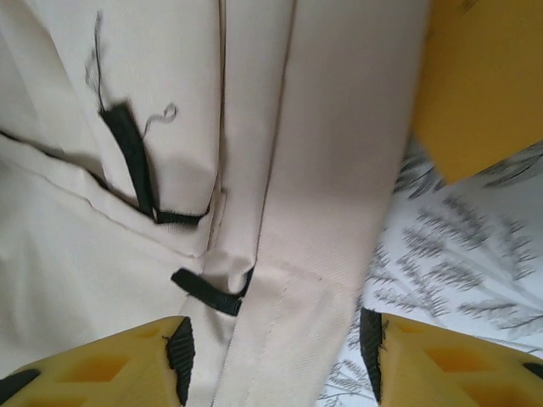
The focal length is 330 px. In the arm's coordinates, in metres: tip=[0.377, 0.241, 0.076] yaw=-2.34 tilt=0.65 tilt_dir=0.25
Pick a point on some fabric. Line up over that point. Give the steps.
Fabric: at (456, 263)
Spot straight below the gripper: (340, 279)
Gap right in the image ~ 0.040 m
Gap up in the image ~ 0.008 m
Image right, in the arm's axes = (cos(yaw), sin(yaw)) = (cos(-2.34), sin(-2.34)) = (-0.696, -0.718)
Image up, in the arm's axes = (-sin(yaw), cos(yaw)) = (0.718, -0.696)
Move = gap right * image right + gap up * image up = 0.040 * (-0.696, -0.718) + 0.008 * (0.718, -0.696) = (-0.022, -0.034) m
Target = tip + move = (0.377, 0.241) + (-0.022, -0.034) = (0.355, 0.207) m
Length of the move = sqrt((-0.022)**2 + (-0.034)**2) = 0.040 m
Lined up to begin with (within 0.02 m)? 0.040 >= 0.02, so no
